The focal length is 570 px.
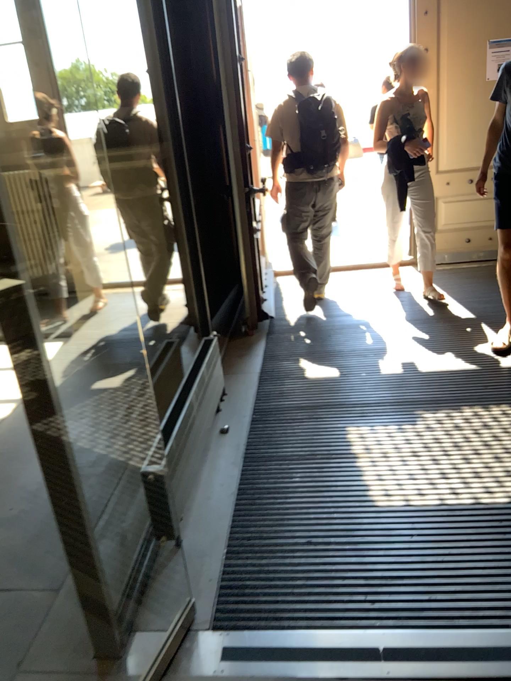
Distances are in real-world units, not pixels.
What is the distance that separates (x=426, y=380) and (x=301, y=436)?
0.83 metres

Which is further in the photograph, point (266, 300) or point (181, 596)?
point (266, 300)

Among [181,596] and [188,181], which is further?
[188,181]

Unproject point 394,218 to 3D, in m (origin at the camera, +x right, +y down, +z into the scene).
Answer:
(1.04, -0.86, 4.25)

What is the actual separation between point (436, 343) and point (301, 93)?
1940mm

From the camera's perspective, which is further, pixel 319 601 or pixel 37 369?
pixel 319 601

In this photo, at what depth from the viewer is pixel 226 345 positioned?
3.79 m

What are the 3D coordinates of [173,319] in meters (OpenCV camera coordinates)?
(-0.58, -0.10, 4.10)

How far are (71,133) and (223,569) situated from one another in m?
2.92

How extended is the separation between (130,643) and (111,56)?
3324mm

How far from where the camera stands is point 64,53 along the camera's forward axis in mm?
3578

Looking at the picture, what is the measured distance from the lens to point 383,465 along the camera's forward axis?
2400mm

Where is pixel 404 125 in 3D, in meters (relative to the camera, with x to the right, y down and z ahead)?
(1.05, -1.46, 4.00)

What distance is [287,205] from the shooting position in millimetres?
4117

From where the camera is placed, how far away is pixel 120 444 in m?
2.82

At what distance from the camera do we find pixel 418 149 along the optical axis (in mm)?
4082

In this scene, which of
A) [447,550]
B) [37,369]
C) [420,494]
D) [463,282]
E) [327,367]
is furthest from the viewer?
[463,282]

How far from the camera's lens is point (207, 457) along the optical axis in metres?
2.59

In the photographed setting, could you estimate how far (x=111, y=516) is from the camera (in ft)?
7.25

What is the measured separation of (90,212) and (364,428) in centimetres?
235

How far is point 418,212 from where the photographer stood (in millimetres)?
4148

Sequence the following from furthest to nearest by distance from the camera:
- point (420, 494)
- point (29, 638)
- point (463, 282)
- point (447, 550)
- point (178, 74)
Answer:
1. point (463, 282)
2. point (178, 74)
3. point (420, 494)
4. point (447, 550)
5. point (29, 638)

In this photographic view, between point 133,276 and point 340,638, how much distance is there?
9.58ft
